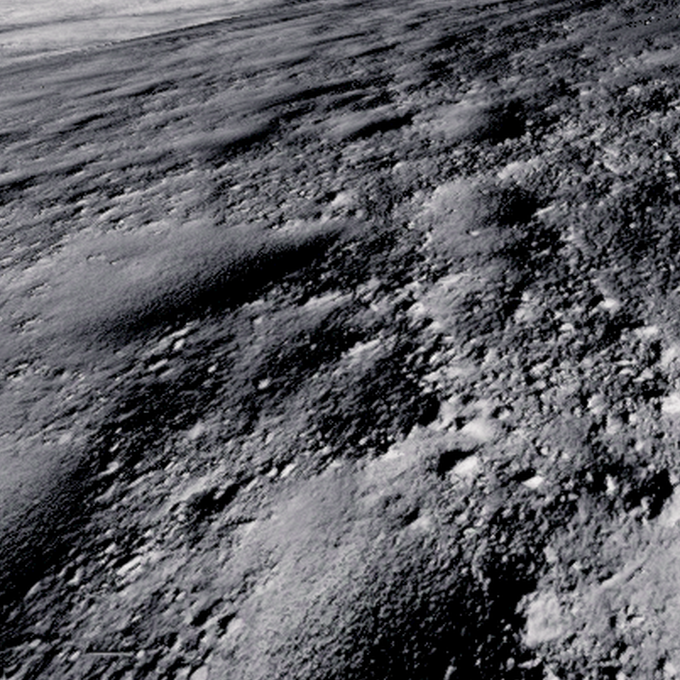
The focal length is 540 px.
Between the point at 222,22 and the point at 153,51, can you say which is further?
the point at 222,22

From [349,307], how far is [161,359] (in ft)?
2.57

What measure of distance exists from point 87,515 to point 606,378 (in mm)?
1632

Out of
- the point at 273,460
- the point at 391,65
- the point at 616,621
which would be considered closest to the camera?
the point at 616,621

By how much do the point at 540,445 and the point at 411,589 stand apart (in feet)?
1.84

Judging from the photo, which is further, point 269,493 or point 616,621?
point 269,493

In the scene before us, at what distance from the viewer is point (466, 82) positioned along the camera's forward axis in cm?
522

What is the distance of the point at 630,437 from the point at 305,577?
0.96 metres

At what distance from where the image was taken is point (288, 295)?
7.99 ft

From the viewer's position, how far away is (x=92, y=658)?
1250mm

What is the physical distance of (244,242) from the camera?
2.97 metres

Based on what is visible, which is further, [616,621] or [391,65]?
[391,65]

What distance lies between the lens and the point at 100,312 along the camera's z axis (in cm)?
261

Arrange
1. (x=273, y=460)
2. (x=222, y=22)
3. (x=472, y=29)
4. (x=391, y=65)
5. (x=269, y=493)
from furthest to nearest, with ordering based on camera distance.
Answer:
1. (x=222, y=22)
2. (x=472, y=29)
3. (x=391, y=65)
4. (x=273, y=460)
5. (x=269, y=493)

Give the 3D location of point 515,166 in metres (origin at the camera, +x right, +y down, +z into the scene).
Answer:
(1.05, -1.02, 3.20)

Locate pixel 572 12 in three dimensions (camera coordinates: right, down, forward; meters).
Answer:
(3.10, -4.32, 7.19)

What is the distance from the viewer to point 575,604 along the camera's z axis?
3.72 feet

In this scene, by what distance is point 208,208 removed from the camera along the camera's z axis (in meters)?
3.49

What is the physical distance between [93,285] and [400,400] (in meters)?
1.89

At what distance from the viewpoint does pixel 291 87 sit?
648cm

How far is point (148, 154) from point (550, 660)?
4921 millimetres

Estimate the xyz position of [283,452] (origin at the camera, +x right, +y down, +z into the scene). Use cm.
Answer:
(-17, 35, 167)

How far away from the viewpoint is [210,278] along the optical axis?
8.86ft
